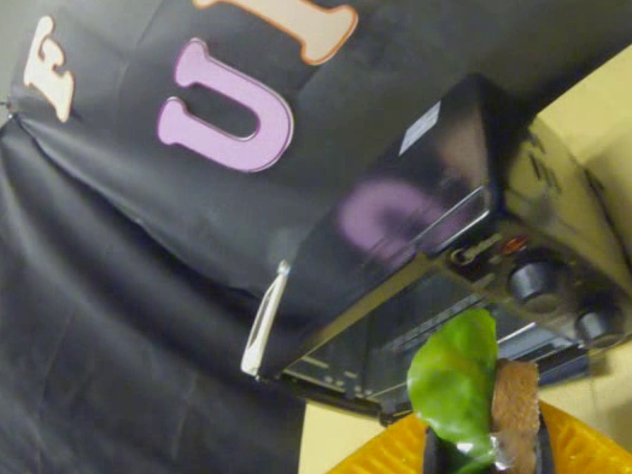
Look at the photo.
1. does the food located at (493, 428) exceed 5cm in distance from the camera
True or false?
True.
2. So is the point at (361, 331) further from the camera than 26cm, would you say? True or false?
True.
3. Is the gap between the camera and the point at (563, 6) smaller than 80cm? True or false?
True.
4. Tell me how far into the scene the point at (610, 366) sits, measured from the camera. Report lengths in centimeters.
Approx. 23.2cm.
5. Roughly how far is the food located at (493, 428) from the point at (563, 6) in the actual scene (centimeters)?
Approx. 61.9cm.
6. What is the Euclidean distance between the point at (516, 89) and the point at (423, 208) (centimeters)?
Approx. 46.8cm.
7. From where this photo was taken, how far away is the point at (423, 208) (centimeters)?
Approx. 23.7cm.
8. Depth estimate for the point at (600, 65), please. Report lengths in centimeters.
Approx. 45.1cm.
